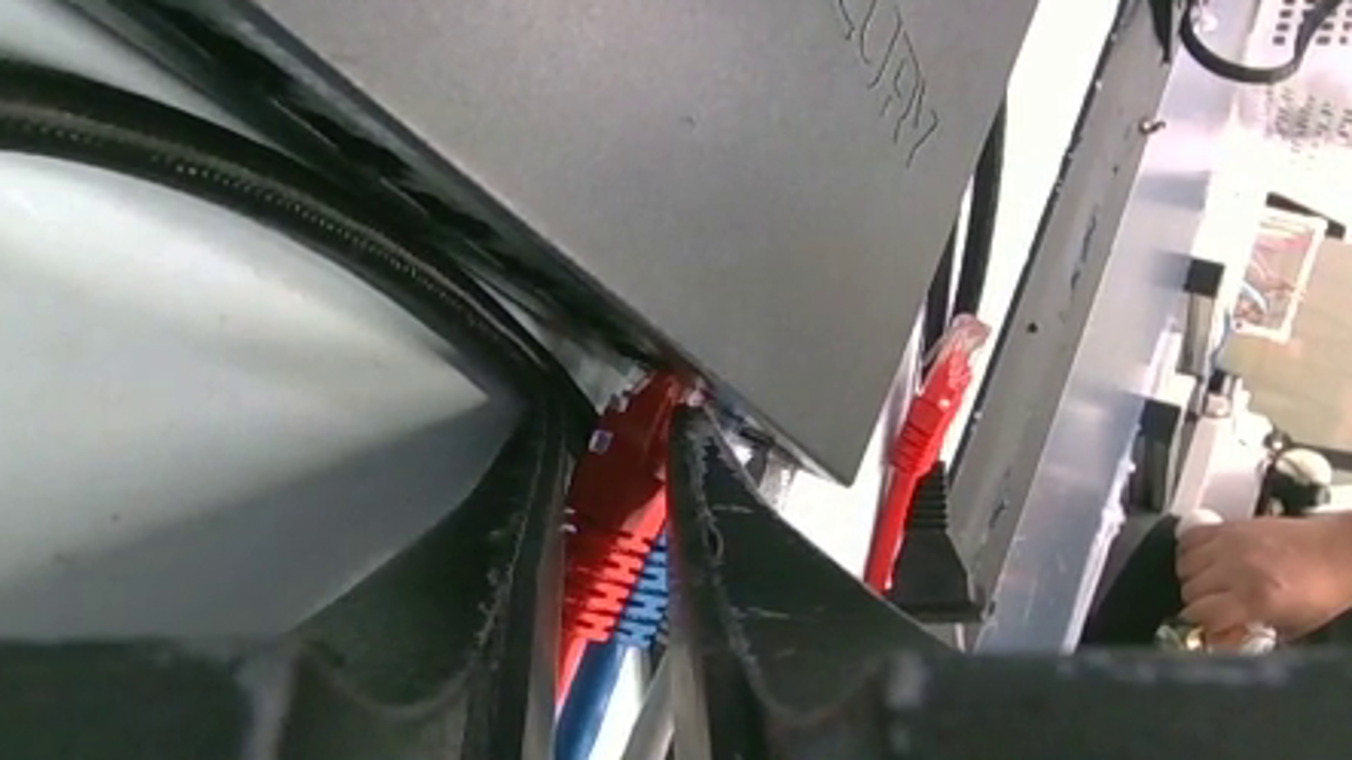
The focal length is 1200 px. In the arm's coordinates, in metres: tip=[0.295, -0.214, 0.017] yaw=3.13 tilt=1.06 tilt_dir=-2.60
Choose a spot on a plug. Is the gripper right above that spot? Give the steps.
Plug: at (621, 489)
Where the gripper would land: (612, 440)
Gap right in the image ≈ 0.000 m
Gap up in the image ≈ -0.007 m
Image right, in the arm's axes = (cos(yaw), sin(yaw)) = (cos(3.13), sin(3.13)) = (-1.000, 0.012)
Image up, in the arm's axes = (-sin(yaw), cos(yaw)) = (-0.012, -1.000)
Move = gap right · image right + gap up · image up = 0.000 · (-1.000, 0.012) + (-0.007) · (-0.012, -1.000) = (0.000, 0.007) m
Target = tip + move = (0.295, -0.214) + (0.000, 0.007) = (0.295, -0.207) m
Distance to move = √(0.000² + 0.007²) = 0.007 m
Lined up (within 0.02 m)? 0.007 < 0.02, so yes
